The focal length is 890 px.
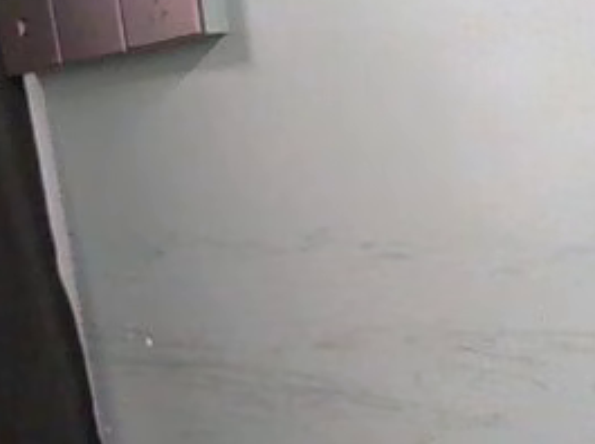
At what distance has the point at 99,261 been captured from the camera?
94.1cm

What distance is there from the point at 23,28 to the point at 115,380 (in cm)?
38.7

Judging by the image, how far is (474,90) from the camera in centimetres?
69.7

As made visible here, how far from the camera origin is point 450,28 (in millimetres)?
698

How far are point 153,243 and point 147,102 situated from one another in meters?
0.141

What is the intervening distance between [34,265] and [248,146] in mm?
286

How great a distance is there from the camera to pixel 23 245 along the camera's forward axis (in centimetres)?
92.1

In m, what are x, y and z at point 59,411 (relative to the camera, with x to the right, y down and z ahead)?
(-0.262, 0.209, 0.939)

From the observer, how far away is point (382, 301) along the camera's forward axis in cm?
77.1

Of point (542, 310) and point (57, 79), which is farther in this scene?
point (57, 79)

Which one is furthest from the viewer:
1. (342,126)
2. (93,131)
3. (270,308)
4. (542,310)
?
(93,131)

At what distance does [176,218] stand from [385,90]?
0.253 metres

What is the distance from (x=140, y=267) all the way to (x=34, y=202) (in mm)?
137

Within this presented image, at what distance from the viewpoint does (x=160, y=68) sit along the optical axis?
84.6cm

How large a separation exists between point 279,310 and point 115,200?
218 millimetres

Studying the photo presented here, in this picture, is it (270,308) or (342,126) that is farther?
(270,308)

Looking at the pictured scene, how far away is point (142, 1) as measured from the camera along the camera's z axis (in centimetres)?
79.1

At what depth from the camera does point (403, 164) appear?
0.738 meters

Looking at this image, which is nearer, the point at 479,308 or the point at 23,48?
the point at 479,308

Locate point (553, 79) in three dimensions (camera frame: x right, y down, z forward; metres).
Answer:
(0.177, -0.098, 0.667)

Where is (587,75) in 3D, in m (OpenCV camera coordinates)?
(0.196, -0.099, 0.655)

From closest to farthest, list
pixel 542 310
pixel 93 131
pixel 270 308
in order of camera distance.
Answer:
1. pixel 542 310
2. pixel 270 308
3. pixel 93 131

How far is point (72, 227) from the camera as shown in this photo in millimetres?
952
